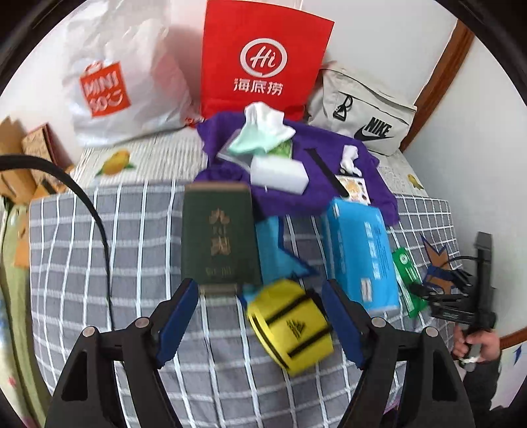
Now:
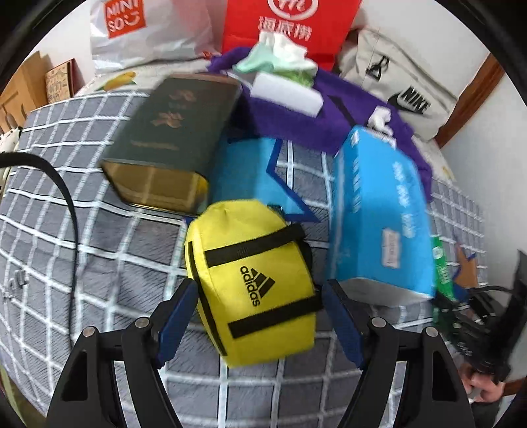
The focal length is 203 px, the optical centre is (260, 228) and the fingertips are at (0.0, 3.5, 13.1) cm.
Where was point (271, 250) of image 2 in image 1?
[299, 306]
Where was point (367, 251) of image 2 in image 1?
[352, 295]
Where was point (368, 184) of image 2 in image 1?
[348, 247]
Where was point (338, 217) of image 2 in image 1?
[331, 270]
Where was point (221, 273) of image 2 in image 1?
[276, 327]
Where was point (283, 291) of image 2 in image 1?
[311, 327]
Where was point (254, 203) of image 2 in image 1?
[283, 283]
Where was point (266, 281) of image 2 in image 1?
[301, 324]
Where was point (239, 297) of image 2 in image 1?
[288, 337]
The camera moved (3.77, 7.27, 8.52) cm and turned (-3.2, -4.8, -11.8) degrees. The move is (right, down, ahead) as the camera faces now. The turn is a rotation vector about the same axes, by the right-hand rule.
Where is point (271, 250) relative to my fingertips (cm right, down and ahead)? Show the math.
In image 1: (299, 306)
Lens distortion: too large to triangulate
Estimated depth: about 12.8 cm
Right of the camera = (x - centre x) * depth / focal length = (271 - 260) * 12.8 / 203 = 0.7 cm
Down from the camera = (y - centre y) * depth / focal length = (250 - 228) * 12.8 / 203 = 1.4 cm
Offset = (right, down, depth) - fingertips = (0.7, 1.4, 12.8) - (0.0, 3.5, 13.1) = (0.7, -2.1, -0.3) cm
Between the fingers? no
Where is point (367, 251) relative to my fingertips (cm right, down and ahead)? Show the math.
In image 1: (352, 295)
Lens distortion: too large to triangulate
Estimated depth: about 11.4 cm
Right of the camera: about 6.7 cm
Down from the camera: about 1.4 cm
Offset = (right, down, depth) - fingertips = (6.7, 1.4, 11.4) - (0.0, 3.5, 13.1) = (6.7, -2.1, -1.7) cm
Between the fingers? no
